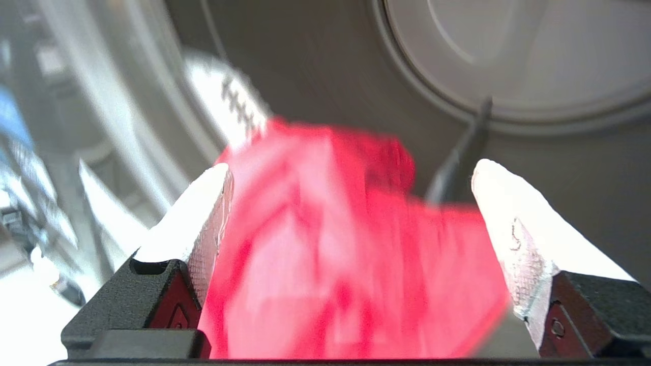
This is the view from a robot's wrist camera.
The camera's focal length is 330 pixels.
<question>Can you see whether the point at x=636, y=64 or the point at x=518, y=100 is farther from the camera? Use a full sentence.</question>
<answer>Checking the point at x=636, y=64 against the point at x=518, y=100, the farther from the camera turns out to be the point at x=518, y=100.</answer>
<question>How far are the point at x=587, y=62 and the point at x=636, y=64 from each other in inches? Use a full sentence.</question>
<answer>The distance from the point at x=587, y=62 to the point at x=636, y=64 is 3 in.</answer>
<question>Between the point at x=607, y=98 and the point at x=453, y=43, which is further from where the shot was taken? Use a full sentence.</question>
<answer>When the point at x=453, y=43 and the point at x=607, y=98 are compared by camera distance, the farther is the point at x=453, y=43.</answer>
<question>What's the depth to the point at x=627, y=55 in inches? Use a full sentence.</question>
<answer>From where the picture was taken, the point at x=627, y=55 is about 22 in away.</answer>
